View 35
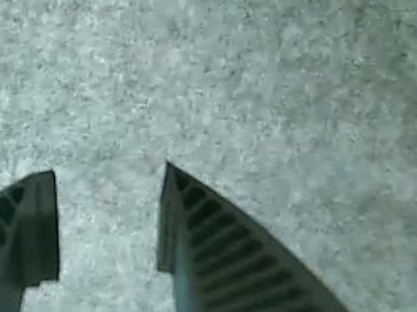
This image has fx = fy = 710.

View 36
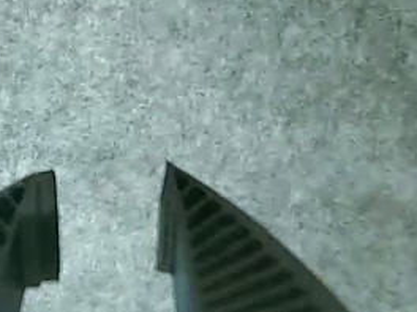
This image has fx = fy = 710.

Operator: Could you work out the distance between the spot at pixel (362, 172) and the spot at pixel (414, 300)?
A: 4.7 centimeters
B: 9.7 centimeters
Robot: A
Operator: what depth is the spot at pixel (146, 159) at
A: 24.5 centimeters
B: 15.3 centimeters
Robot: A
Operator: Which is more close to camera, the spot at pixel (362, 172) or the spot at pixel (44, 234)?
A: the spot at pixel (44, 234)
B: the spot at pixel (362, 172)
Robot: A
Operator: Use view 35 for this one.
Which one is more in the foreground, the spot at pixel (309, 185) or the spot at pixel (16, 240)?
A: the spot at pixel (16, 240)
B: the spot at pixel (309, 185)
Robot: A
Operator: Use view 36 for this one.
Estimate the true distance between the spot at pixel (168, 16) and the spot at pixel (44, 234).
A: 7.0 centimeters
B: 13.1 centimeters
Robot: B
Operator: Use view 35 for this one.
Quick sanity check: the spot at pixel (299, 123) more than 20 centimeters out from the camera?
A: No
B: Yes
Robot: B
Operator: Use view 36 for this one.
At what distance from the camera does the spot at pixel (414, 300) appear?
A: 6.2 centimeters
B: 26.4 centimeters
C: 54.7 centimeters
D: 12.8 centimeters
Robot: B
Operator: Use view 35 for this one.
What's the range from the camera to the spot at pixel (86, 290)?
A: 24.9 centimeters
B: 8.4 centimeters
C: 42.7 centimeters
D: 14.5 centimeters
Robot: A
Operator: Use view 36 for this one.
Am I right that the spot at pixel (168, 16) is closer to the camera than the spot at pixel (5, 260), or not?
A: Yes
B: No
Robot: B
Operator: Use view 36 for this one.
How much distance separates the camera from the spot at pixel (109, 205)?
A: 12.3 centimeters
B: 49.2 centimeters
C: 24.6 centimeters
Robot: C
